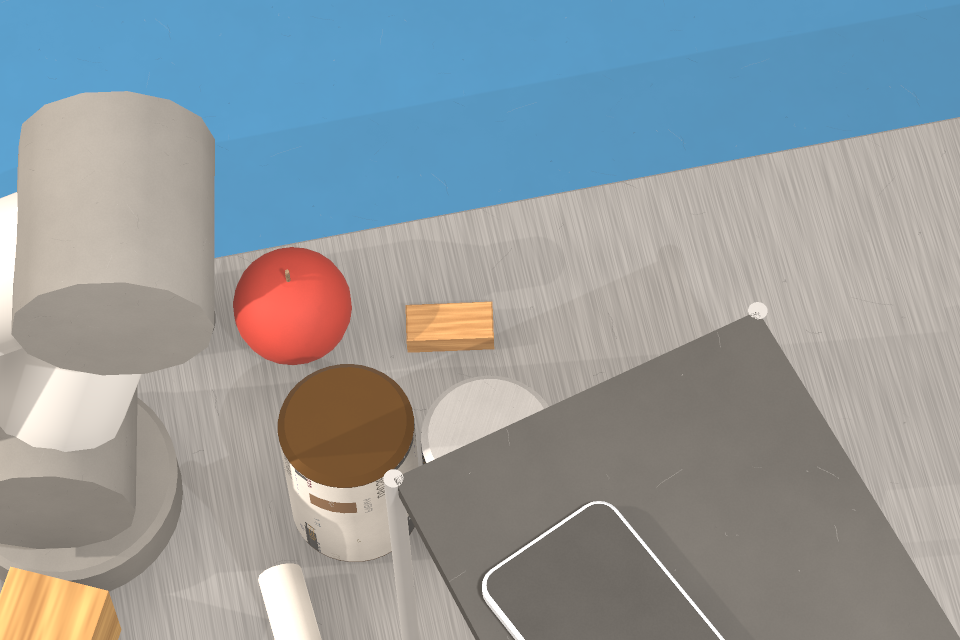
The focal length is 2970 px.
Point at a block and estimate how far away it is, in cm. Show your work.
Pixel: (449, 327)
Endpoints: (406, 328), (492, 325)
Apparent size = √((492 − 406)² + (328 − 325)²) = 86 px
Actual size ≈ 5.1 cm
Distance = focal length × actual size ÷ apparent size = 2970 × 5.1 ÷ 86 = 176.1 cm
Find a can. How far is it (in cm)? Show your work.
Pixel: (345, 457)
Endpoints: (285, 474), (416, 451)
Apparent size = √((416 − 285)² + (474 − 451)²) = 133 px
Actual size ≈ 7.2 cm
Distance = focal length × actual size ÷ apparent size = 2970 × 7.2 ÷ 133 = 160.8 cm
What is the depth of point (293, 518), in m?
1.687
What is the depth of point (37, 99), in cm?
270.8
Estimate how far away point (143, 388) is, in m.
1.734
